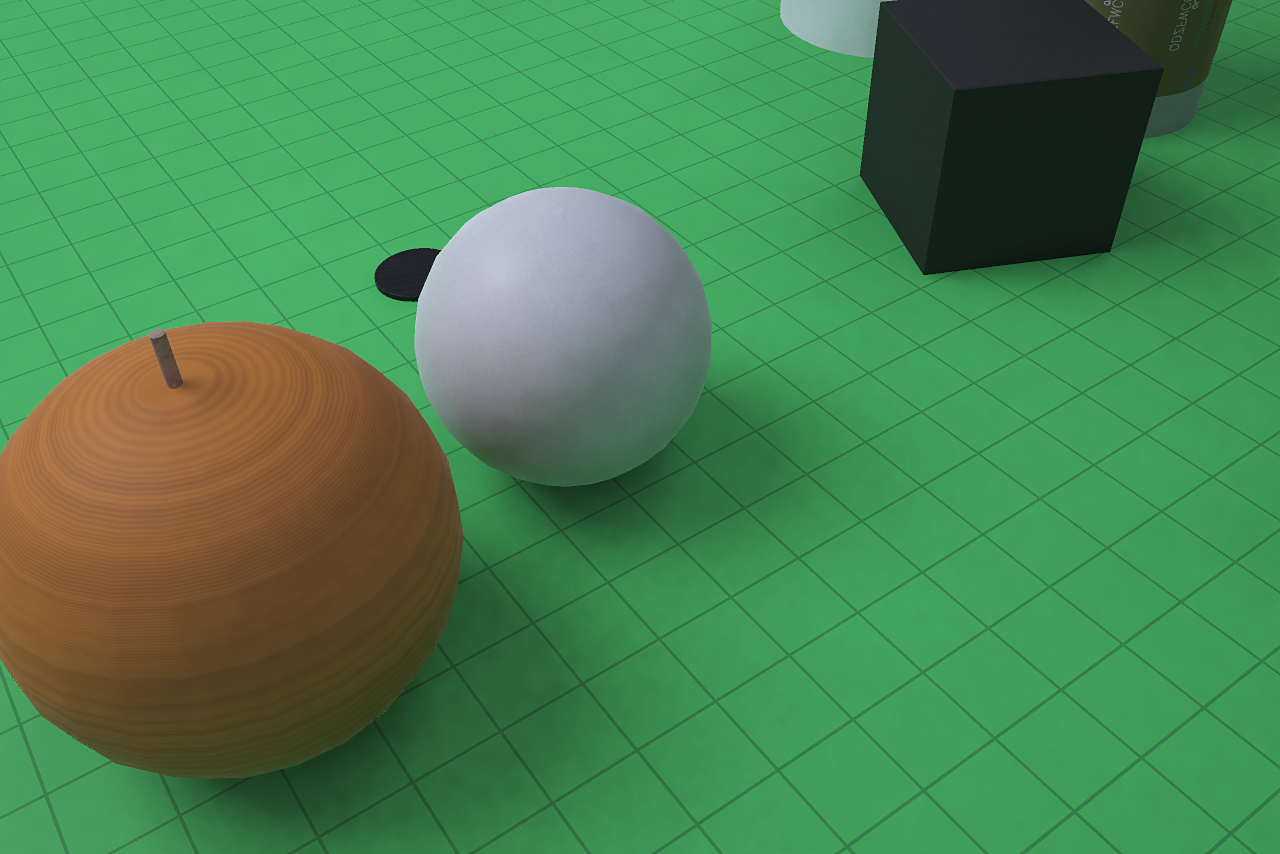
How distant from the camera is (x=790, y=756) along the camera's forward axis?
22.4 centimetres

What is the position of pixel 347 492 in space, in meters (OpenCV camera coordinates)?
(-0.046, 0.010, 0.188)

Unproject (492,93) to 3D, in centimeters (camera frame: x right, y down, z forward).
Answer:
(-5.4, -12.2, 43.2)

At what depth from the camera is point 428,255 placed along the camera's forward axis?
35.0 centimetres

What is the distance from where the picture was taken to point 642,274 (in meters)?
0.24

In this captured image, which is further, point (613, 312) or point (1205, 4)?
point (1205, 4)

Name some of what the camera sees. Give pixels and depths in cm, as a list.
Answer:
- coin (405,273): 34.3 cm

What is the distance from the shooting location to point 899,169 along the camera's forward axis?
13.67 inches

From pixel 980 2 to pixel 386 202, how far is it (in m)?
0.19

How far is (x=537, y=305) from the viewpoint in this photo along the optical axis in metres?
0.23

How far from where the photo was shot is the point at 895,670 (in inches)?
9.37

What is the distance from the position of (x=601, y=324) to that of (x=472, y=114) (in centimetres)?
21.2

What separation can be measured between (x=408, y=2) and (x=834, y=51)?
0.18 meters

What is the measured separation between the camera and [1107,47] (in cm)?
31.8

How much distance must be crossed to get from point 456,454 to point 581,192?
7.4cm

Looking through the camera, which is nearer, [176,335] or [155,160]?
[176,335]

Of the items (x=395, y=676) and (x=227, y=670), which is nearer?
(x=227, y=670)

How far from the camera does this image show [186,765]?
0.631 ft
